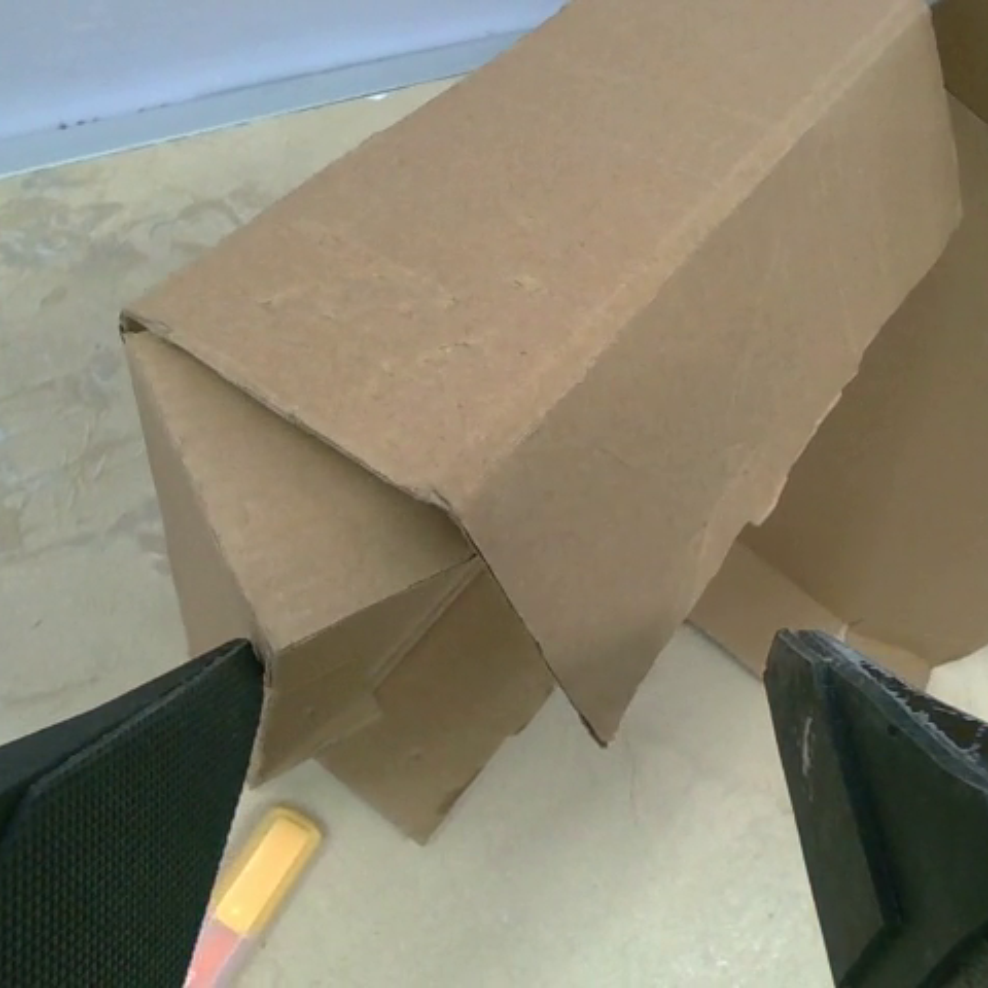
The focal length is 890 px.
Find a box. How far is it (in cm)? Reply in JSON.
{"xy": [499, 365], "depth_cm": 13.9}
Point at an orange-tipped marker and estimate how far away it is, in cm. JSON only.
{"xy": [256, 884], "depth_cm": 32.4}
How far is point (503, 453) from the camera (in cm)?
13.0
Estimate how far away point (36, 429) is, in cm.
37.3
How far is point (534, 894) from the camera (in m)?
0.372
